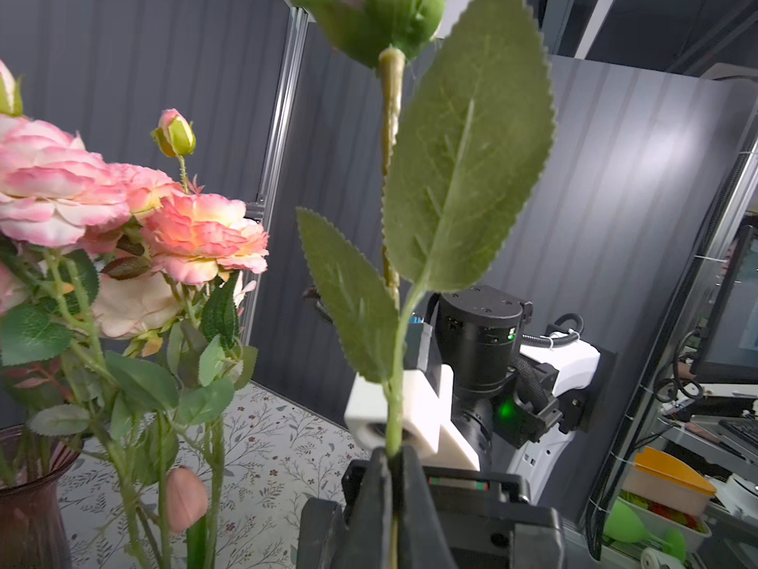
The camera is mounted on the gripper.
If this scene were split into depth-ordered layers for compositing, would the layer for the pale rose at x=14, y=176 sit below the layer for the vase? no
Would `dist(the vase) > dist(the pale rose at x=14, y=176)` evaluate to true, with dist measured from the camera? yes
